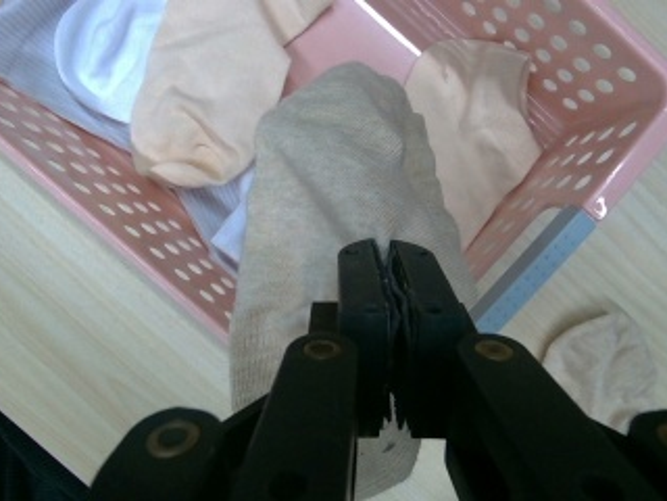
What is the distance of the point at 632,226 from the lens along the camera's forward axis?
0.270 metres

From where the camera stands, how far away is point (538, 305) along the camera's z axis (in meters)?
0.276

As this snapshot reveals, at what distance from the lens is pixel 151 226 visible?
230 millimetres

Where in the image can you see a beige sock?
[340,188]

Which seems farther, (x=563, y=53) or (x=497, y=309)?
(x=563, y=53)

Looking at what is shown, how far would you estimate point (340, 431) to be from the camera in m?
0.055

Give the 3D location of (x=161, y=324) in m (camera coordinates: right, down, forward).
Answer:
(-0.108, 0.046, 0.286)

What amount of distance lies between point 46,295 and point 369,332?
0.280 metres

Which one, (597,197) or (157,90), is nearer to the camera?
(597,197)

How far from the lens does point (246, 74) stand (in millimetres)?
246

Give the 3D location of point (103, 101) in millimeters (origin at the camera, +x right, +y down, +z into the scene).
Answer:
(-132, -85, 260)

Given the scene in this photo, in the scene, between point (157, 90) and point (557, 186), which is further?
point (157, 90)

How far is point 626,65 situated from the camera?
0.193 meters

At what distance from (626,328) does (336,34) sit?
24.8cm

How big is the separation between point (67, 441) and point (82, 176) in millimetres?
185

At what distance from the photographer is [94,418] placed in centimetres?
29.4

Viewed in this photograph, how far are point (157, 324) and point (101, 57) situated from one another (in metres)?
0.160

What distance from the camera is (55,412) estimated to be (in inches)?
11.59
